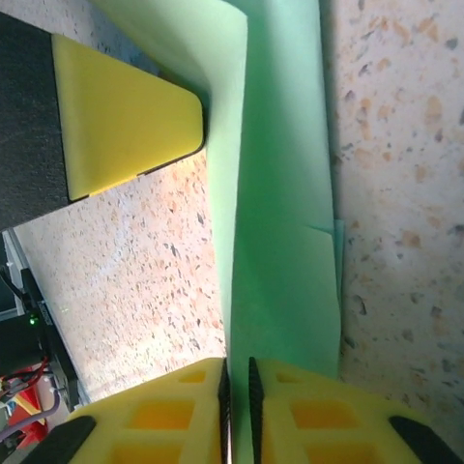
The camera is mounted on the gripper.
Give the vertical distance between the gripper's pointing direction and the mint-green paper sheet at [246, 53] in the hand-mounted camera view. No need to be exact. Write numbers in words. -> up by seven centimetres
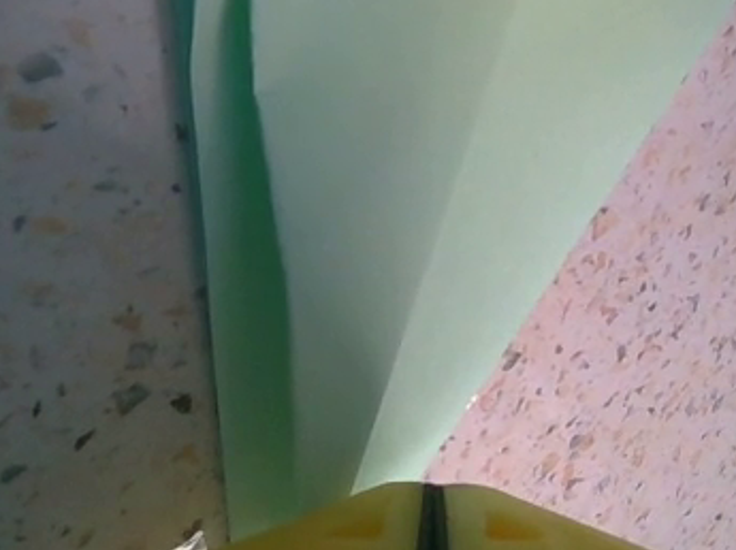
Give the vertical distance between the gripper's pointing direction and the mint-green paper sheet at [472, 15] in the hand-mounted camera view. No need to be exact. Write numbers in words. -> up by five centimetres
